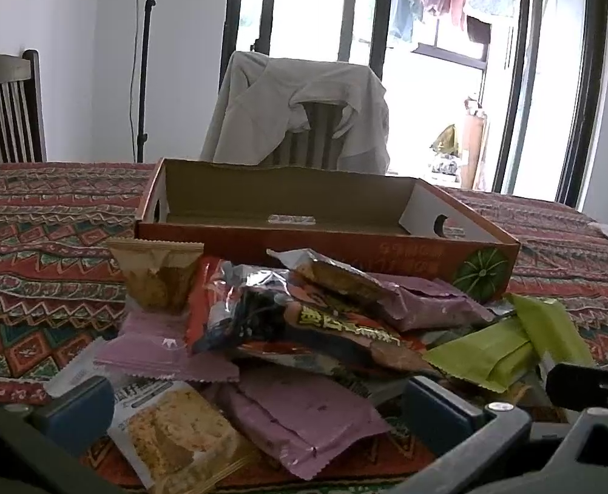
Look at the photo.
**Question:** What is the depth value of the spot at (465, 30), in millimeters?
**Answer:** About 3427 mm.

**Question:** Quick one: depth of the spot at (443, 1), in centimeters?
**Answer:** Roughly 304.0 cm from the viewpoint.

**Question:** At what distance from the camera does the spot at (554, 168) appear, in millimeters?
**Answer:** It's roughly 2670 mm from the lens.

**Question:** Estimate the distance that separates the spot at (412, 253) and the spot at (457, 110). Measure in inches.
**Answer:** Around 159.3 in.

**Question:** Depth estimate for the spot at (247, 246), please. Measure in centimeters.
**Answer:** The camera is 32.1 cm from the spot at (247, 246).

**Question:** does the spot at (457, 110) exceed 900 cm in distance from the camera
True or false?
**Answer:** False

